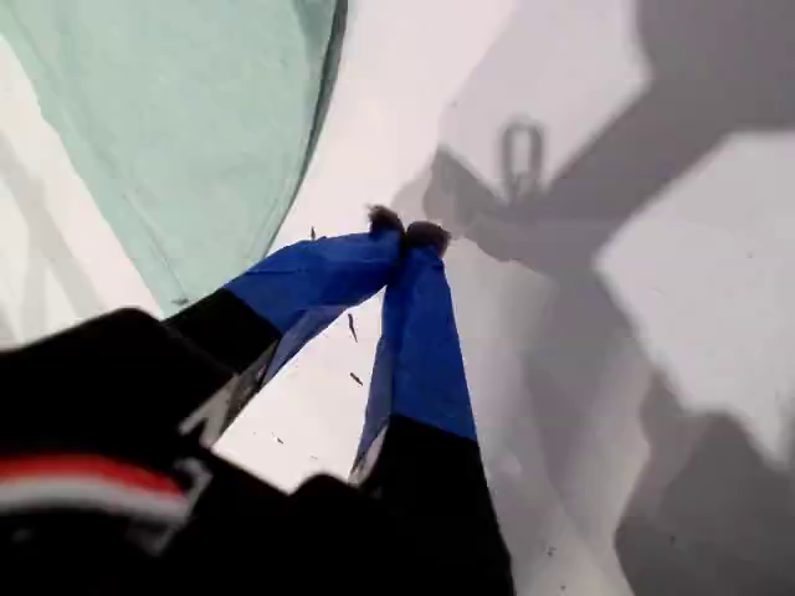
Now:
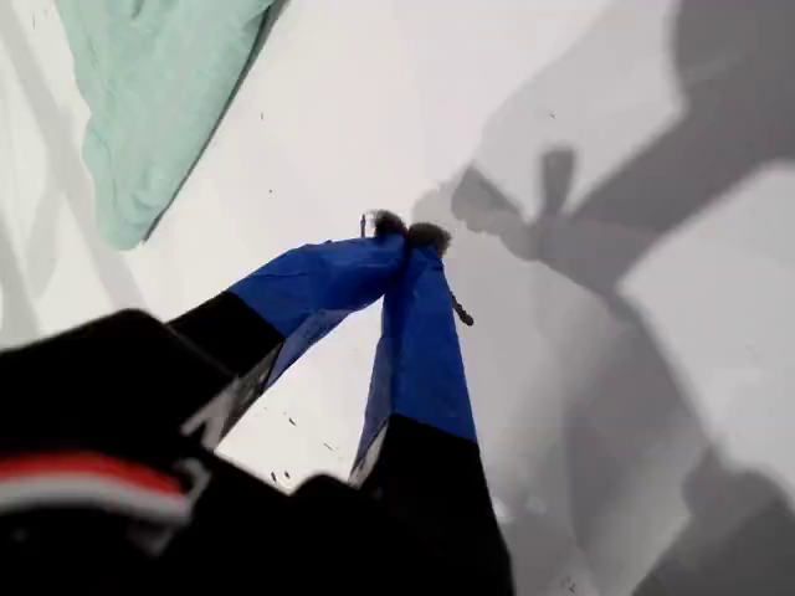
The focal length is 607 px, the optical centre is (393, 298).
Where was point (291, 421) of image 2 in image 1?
[278, 440]
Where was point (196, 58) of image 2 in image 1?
[144, 110]
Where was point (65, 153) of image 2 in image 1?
[42, 225]
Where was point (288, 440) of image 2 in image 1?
[278, 459]
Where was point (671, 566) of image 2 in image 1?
[638, 504]
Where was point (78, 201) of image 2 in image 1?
[60, 269]
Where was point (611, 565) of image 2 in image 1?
[585, 516]
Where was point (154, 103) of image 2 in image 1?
[114, 160]
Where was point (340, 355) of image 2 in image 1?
[312, 364]
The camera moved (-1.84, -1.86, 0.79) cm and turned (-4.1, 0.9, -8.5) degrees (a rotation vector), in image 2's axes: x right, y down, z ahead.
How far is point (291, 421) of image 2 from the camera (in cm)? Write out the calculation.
Match in image 1: (278, 440)
Lens distortion: small
Without the rotation = (278, 440) rotated by (4.1, -0.9, 8.5) degrees = (253, 376)
Shift in y = 376 - 421 = -45 px
Pixels from centre = 376 - 298 = 78 px
Depth = (focal length * move down - pixels from centre * move ahead) / shift = (607 * (-1.86) - 78 * 0.79) / (-45) = (-1129.02 - 61.62) / (-45) = -1190.64 / (-45) = 26.5 cm
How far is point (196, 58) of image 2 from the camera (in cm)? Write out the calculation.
Match in image 1: (144, 110)
Lens distortion: small
Without the rotation = (144, 110) rotated by (4.1, -0.9, 8.5) degrees = (161, 23)
Shift in x = 161 - 196 = -35 px
Pixels from centre = 161 - 393 = -232 px
Depth = (focal length * move right - pixels from centre * move ahead) / shift = (607 * (-1.84) - (-232) * 0.79) / (-35) = (-1116.88 - (-183.28)) / (-35) = -933.6 / (-35) = 26.7 cm
